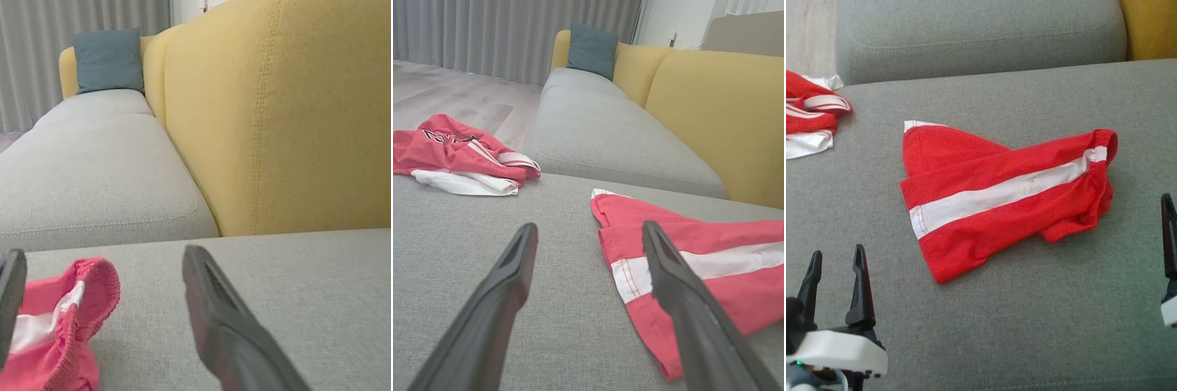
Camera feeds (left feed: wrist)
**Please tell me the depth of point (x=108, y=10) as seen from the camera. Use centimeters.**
about 349.4 cm

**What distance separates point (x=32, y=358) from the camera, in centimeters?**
about 22.6 cm

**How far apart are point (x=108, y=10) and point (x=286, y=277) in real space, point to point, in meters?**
about 3.651 m

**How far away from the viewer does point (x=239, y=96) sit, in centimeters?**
about 60.5 cm

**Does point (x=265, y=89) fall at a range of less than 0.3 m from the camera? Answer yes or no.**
no

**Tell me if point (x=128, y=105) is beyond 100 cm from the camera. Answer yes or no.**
yes

